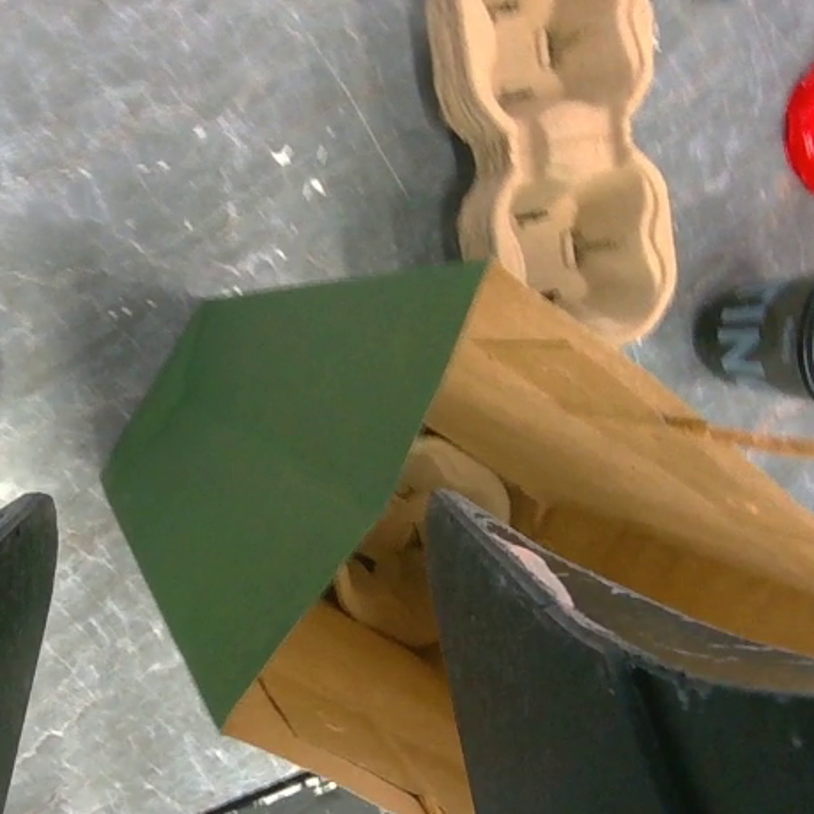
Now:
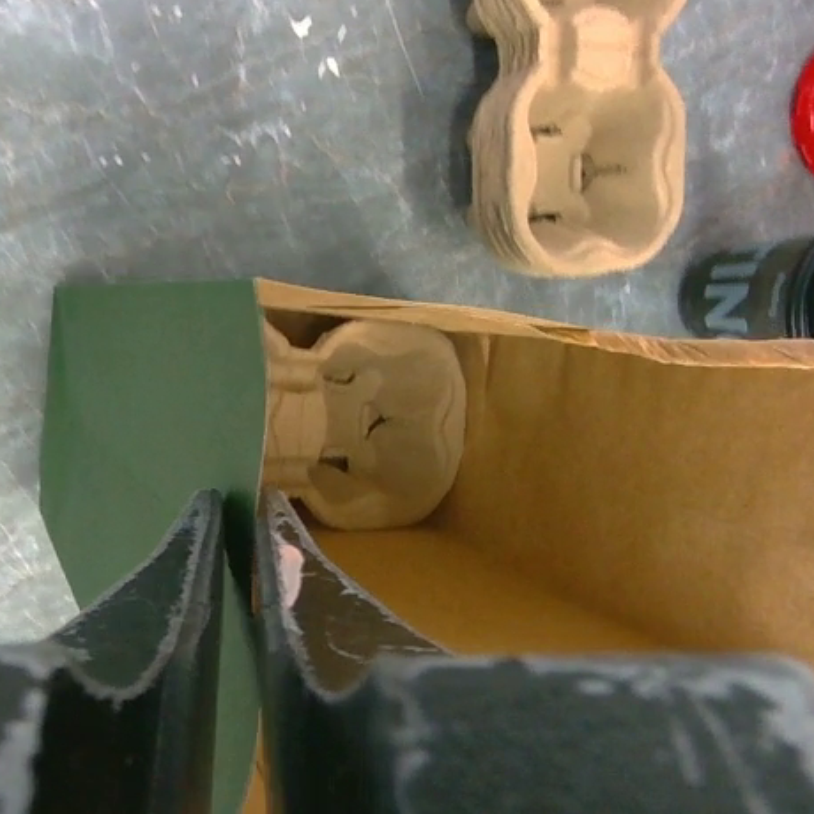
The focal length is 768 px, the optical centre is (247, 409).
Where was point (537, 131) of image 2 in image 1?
[523, 219]
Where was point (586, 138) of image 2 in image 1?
[574, 216]
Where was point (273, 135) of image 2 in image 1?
[269, 260]
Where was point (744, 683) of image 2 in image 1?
on the gripper
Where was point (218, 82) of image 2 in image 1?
[210, 221]
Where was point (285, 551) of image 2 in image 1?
on the gripper
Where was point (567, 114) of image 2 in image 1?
[550, 199]
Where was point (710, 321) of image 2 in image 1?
[727, 363]
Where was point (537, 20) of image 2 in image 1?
[504, 128]
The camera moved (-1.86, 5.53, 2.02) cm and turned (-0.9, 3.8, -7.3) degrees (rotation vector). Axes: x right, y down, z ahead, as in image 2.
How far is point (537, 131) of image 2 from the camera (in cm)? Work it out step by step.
Same point in image 1: (523, 219)
Lens distortion: small
Without the rotation = (523, 219) rotated by (0.9, -3.8, 7.3) degrees = (490, 243)
Parallax in y = 243 − 131 = 112 px
Pixels from centre = 243 − 409 = -166 px
Depth = (focal length × move down − pixels from centre × move ahead) ÷ parallax = (768 × 5.53 − (-166) × 2.02) ÷ 112 = (4247.04 − (-335.32)) ÷ 112 = 4582.36 ÷ 112 = 40.9 cm
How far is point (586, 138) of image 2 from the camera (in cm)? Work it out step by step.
Same point in image 1: (574, 216)
Lens distortion: small
Without the rotation = (574, 216) rotated by (0.9, -3.8, 7.3) degrees = (538, 247)
Parallax in y = 247 − 138 = 109 px
Pixels from centre = 247 − 409 = -162 px
Depth = (focal length × move down − pixels from centre × move ahead) ÷ parallax = (768 × 5.53 − (-162) × 2.02) ÷ 109 = (4247.04 − (-327.24)) ÷ 109 = 4574.28 ÷ 109 = 42.0 cm
